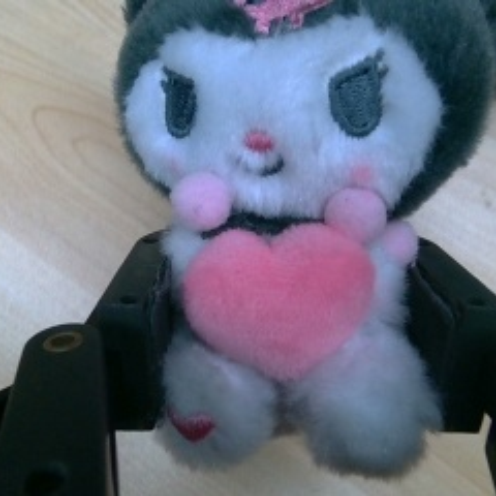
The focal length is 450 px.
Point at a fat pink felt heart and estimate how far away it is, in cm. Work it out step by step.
Pixel: (277, 294)
Edge pixels: (200, 253), (354, 330)
Size in pixels = √((354 − 200)² + (330 − 253)²) = 172 px
Physical size ≈ 2.5 cm
Distance from the camera = focal length × physical size ÷ size in pixels = 450 × 2.5 ÷ 172 = 6.5 cm
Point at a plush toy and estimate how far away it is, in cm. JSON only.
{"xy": [304, 104], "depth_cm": 6.0}
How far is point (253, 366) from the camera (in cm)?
6.5
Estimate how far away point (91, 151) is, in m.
0.183
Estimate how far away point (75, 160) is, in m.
0.183
